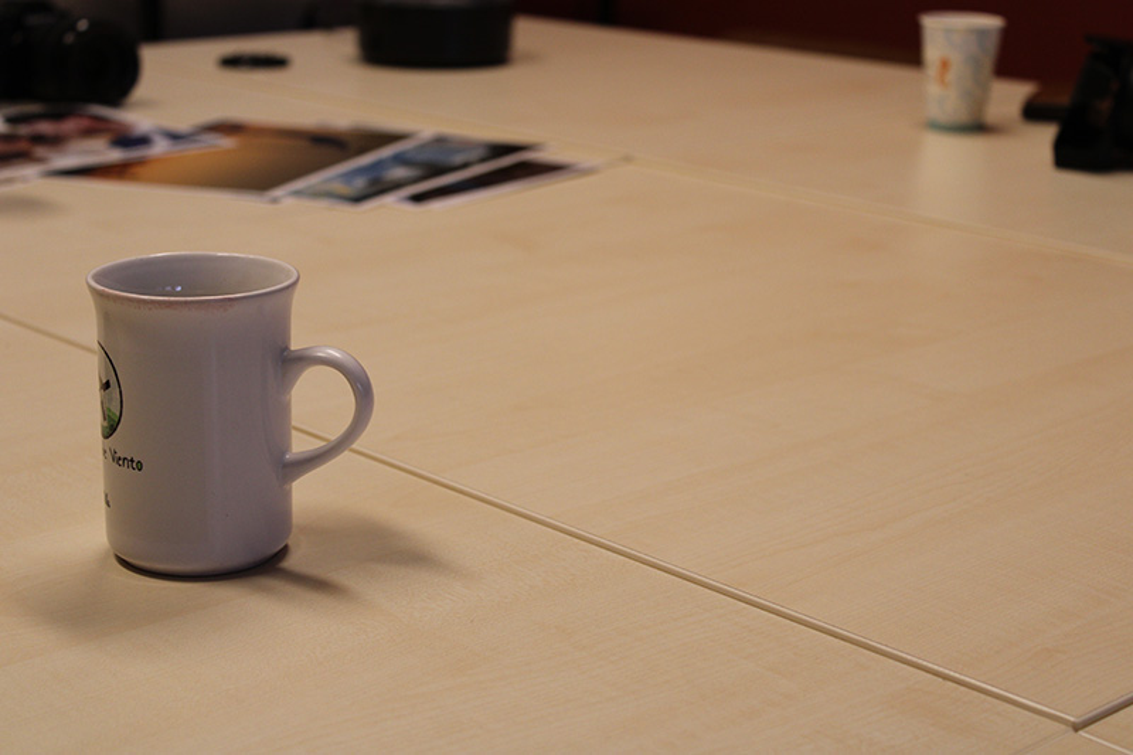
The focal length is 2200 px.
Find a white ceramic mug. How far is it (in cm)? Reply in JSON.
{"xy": [203, 408], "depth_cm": 80.5}
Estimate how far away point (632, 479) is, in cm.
89.9
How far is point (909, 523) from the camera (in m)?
0.874
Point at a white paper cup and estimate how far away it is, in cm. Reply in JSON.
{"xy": [959, 65], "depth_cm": 144.3}
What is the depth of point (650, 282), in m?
1.109
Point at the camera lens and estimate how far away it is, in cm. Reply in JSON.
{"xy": [82, 63], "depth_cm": 145.8}
